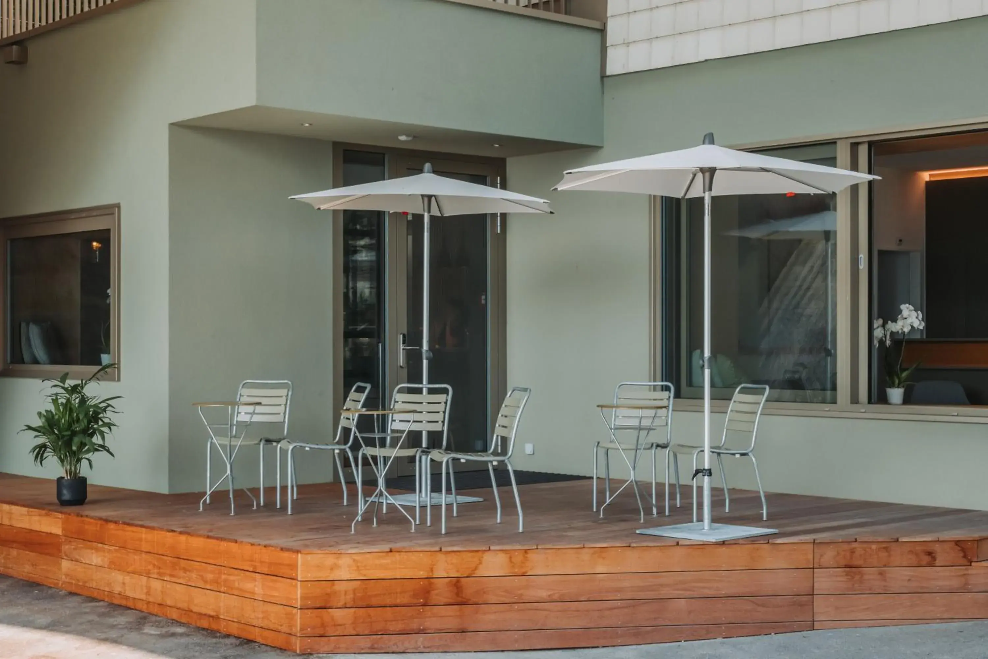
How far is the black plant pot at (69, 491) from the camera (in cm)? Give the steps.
Opposite edges: (56, 491), (87, 491)
True span ≈ 18.7 cm
Span in the image = 87 - 56 = 31 px
Focal length ≈ 1960 px
Distance = focal length * true span / span in the image = 1960 * 18.7 / 31 = 1182.3 cm
